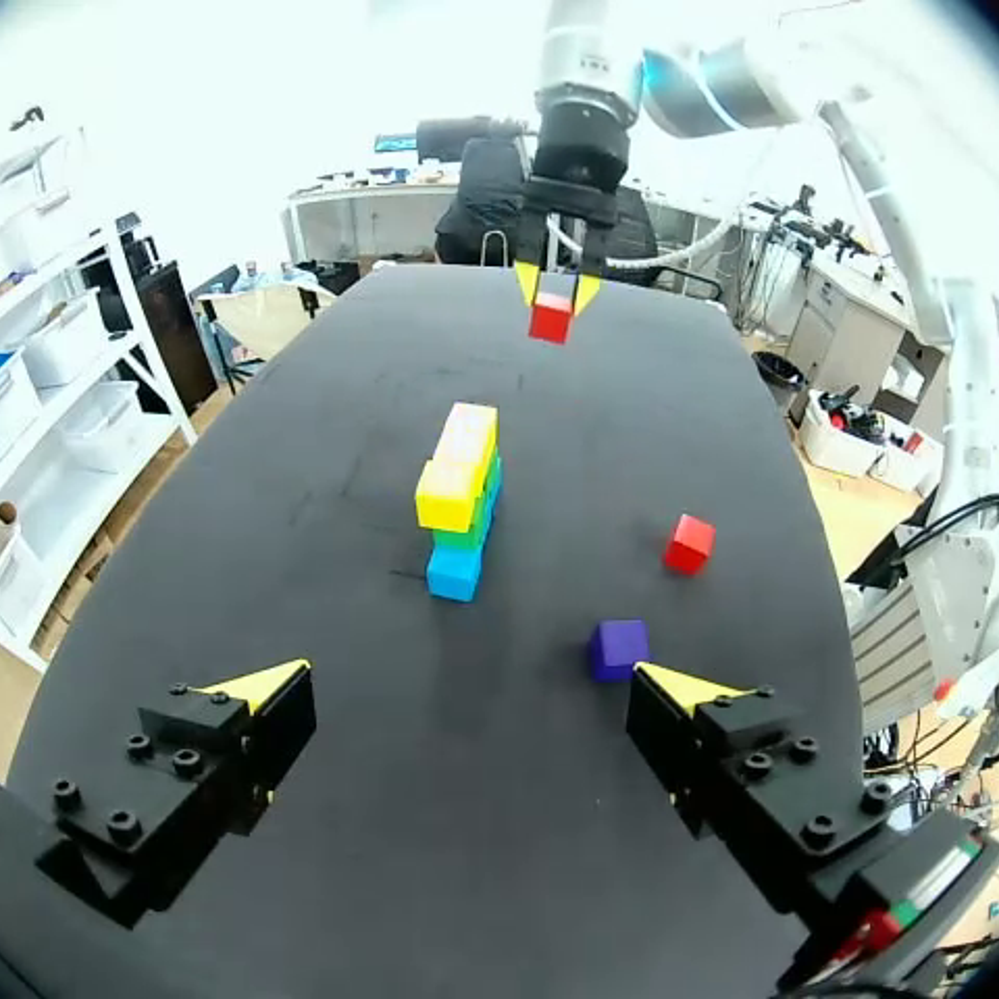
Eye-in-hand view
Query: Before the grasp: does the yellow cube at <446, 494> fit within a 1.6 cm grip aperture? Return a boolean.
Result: false
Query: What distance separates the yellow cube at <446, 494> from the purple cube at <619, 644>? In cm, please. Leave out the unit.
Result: 13.8
